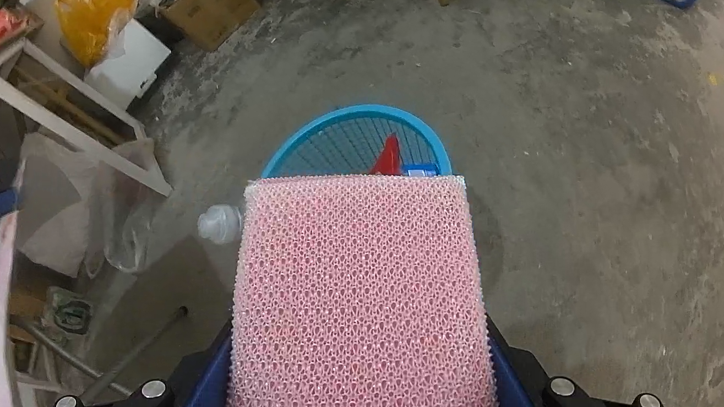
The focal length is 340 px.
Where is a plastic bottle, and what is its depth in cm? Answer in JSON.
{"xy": [219, 223], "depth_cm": 32.1}
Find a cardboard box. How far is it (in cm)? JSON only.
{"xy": [216, 5], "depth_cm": 101.1}
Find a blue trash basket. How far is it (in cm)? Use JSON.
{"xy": [345, 141], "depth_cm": 44.6}
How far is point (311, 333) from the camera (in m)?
0.093
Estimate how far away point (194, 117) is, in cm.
99.2
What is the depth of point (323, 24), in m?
0.884
